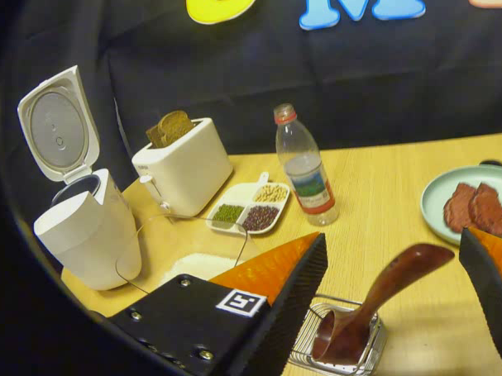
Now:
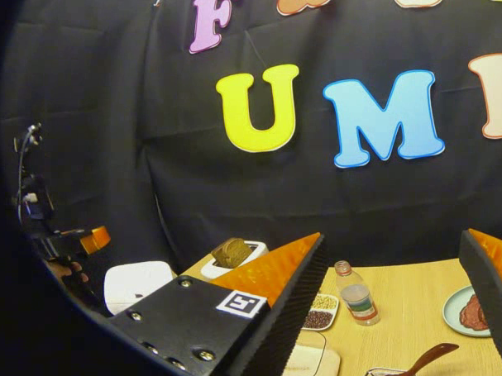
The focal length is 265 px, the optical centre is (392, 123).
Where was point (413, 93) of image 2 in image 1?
out of view
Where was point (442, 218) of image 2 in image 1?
[420, 93]
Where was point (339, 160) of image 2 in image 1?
[305, 21]
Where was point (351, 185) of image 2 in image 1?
[317, 51]
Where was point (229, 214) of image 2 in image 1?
[184, 102]
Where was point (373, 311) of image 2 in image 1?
[328, 198]
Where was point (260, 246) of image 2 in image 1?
[204, 122]
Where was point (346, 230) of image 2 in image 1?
[308, 104]
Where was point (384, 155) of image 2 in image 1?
[356, 15]
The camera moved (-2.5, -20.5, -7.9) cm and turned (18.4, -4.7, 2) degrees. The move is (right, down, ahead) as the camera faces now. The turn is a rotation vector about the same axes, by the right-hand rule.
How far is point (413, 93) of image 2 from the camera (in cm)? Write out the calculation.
Same point in image 1: out of view, so can't triangulate
Estimated depth ≈ 80.2 cm
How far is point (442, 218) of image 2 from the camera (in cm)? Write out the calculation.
Same point in image 1: (420, 93)
Lens distortion: too large to triangulate
Estimated depth ≈ 78.0 cm
